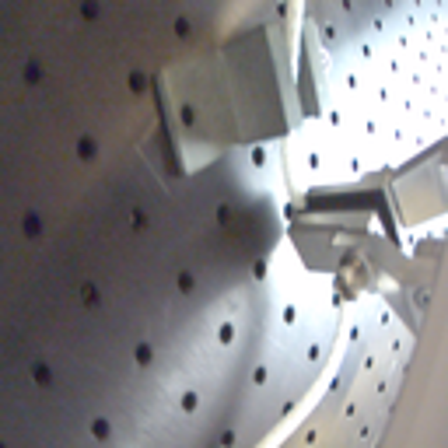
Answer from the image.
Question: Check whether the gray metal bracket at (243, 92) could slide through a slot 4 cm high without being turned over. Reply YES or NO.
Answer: YES.

